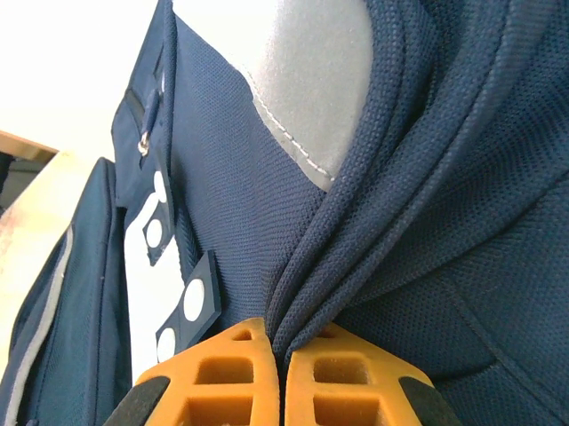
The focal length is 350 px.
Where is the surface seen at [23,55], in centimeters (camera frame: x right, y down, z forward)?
(-36.0, -21.6, 48.3)

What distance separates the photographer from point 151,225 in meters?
0.176

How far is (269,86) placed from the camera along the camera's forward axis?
80mm

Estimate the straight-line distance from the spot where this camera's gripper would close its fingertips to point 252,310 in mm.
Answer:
13

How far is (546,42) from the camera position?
6.0 centimetres

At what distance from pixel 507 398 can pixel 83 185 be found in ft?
1.765

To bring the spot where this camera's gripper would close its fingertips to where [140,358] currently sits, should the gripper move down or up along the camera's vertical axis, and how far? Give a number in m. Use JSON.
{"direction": "down", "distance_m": 0.034}

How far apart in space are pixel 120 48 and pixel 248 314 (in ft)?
1.759

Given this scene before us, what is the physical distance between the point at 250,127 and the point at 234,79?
1.8 cm

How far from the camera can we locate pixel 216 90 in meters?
0.113

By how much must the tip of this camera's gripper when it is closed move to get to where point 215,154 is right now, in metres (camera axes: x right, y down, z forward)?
(-0.023, -0.053, 0.025)

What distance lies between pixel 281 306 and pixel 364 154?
3.5cm

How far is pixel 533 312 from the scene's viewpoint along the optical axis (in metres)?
0.070

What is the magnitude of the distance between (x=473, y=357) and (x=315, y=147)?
57mm

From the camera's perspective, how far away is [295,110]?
0.245ft

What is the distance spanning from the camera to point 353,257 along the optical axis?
0.065m

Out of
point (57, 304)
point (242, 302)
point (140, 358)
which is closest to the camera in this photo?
point (242, 302)

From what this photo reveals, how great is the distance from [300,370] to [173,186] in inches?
4.25

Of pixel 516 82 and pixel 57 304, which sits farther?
pixel 57 304

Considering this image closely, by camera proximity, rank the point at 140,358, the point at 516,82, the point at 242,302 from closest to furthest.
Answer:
the point at 516,82 < the point at 242,302 < the point at 140,358

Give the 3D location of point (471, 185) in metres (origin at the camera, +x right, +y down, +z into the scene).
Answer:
(0.037, -0.005, 0.068)

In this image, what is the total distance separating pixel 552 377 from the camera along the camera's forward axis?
70mm

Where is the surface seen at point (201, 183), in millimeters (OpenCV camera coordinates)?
(-30, -10, 131)

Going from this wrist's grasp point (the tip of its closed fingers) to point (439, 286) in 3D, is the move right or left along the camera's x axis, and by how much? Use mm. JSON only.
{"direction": "right", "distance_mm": 33}

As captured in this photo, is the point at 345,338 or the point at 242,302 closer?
the point at 345,338

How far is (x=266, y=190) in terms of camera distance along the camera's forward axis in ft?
0.272

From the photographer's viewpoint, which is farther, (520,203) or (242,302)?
(242,302)
